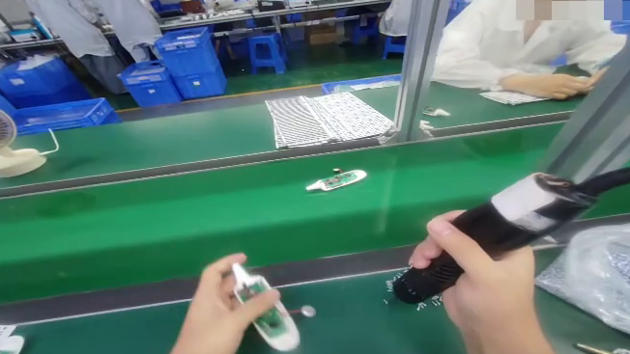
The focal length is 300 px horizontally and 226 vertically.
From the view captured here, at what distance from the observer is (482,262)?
20.6cm

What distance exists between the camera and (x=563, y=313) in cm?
33.9

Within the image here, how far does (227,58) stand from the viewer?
4045 mm

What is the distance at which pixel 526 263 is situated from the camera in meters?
0.23

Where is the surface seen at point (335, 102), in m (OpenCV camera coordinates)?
(0.055, -0.284, 0.870)

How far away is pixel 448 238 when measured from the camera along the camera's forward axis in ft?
0.71

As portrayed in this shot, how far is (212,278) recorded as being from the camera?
0.30m

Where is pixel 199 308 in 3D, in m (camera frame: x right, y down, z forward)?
(-0.107, 0.162, 0.266)

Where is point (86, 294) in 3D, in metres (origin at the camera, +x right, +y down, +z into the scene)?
(-0.299, 0.206, 0.370)

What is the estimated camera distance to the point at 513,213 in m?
0.19

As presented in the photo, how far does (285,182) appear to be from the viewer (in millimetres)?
560

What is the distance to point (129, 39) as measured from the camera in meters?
3.08
